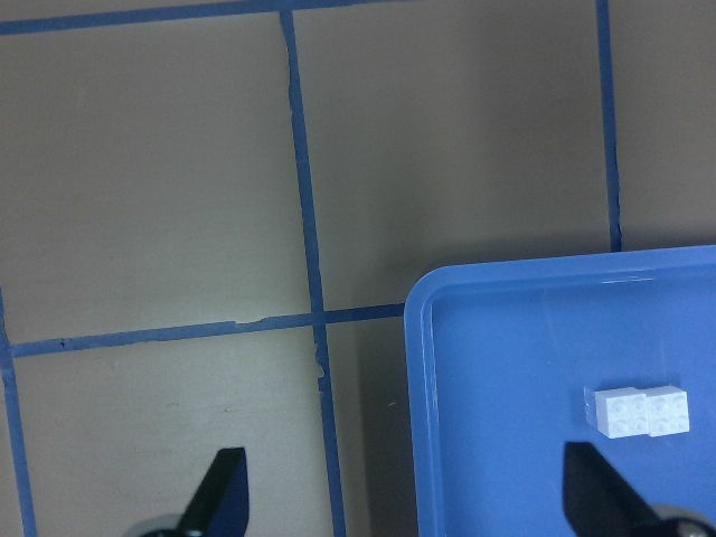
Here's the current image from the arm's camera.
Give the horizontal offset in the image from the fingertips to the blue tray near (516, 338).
right by 108 mm
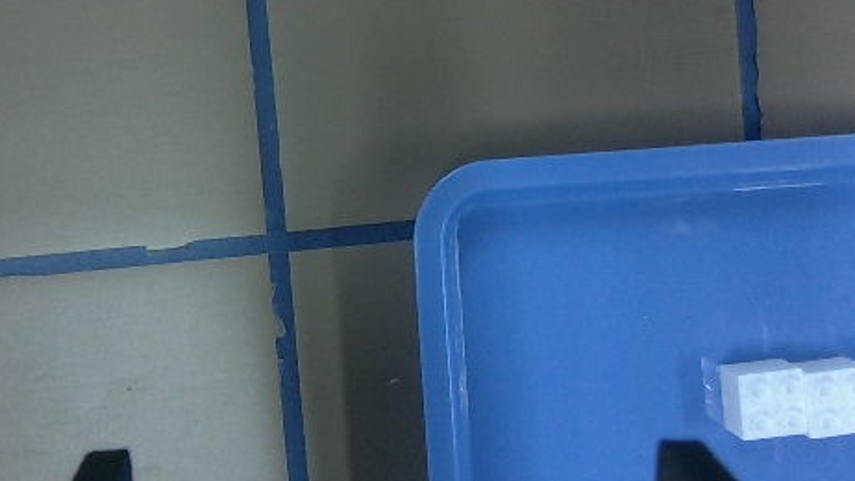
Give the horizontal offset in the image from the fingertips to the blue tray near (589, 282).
right by 118 mm
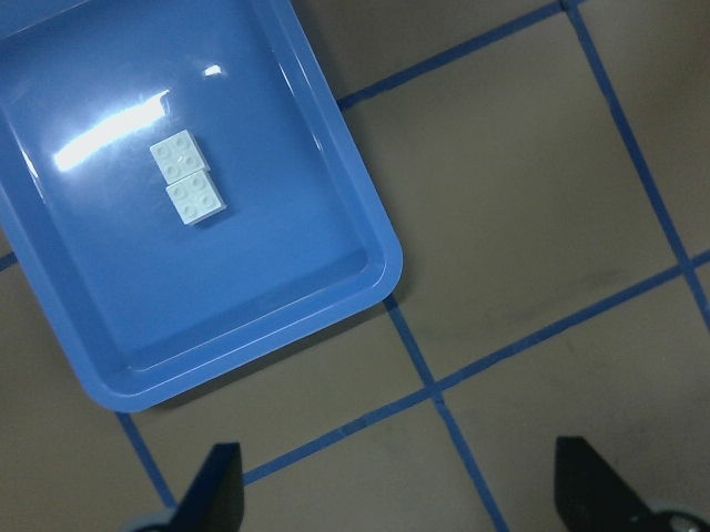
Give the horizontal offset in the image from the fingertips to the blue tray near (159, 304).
left by 173 mm
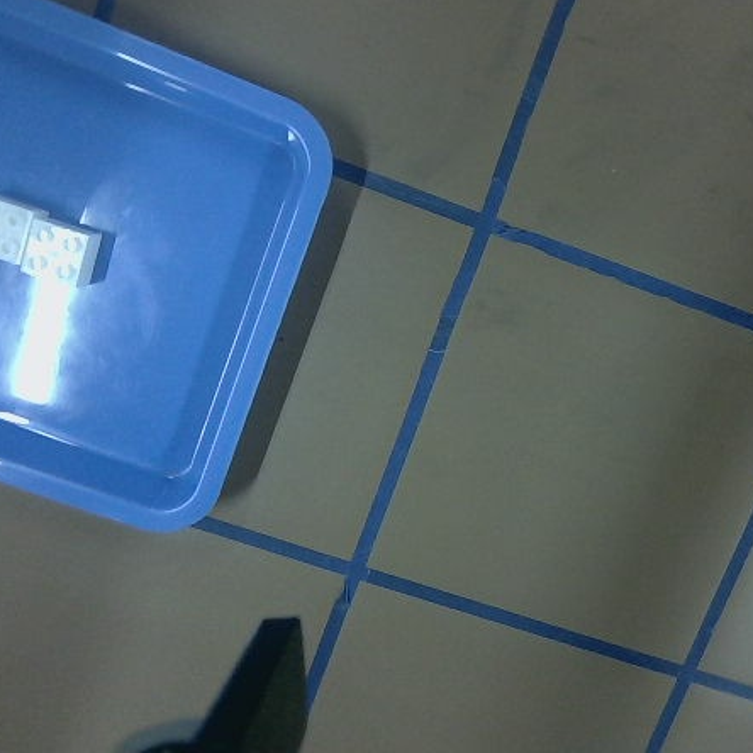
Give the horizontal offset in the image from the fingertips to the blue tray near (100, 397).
left by 245 mm
